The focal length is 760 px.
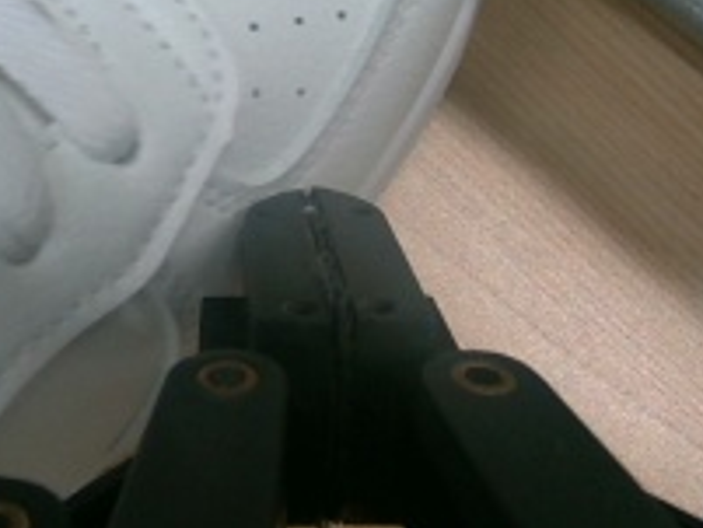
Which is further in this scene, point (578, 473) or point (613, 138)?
point (613, 138)

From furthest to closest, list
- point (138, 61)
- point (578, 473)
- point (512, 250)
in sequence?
point (512, 250), point (138, 61), point (578, 473)

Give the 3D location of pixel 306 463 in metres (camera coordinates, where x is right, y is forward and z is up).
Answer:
(-0.005, 0.080, -0.021)

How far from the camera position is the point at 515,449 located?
0.215 feet

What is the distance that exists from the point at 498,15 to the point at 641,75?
0.106 ft

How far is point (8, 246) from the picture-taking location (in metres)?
0.078

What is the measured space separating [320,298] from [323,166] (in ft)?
0.107

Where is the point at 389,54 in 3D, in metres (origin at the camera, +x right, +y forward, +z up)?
(0.005, 0.111, 0.031)

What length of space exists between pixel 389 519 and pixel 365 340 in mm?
18

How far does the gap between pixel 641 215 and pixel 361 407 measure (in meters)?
0.104

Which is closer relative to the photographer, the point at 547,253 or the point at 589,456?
the point at 589,456

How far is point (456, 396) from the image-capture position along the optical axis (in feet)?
0.236

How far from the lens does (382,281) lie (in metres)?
0.089

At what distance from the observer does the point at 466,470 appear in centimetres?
6.4

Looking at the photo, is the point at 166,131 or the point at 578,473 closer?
the point at 578,473

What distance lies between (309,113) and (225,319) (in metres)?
0.032

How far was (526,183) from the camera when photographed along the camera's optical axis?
16.2 cm

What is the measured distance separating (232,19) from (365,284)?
0.124 feet

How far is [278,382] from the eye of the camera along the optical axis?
72mm

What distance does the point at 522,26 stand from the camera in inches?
6.50

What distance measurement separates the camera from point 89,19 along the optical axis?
84mm

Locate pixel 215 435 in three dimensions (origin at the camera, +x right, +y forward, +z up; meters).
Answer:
(-0.012, 0.065, -0.015)

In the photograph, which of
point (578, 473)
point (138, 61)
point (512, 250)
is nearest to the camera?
point (578, 473)
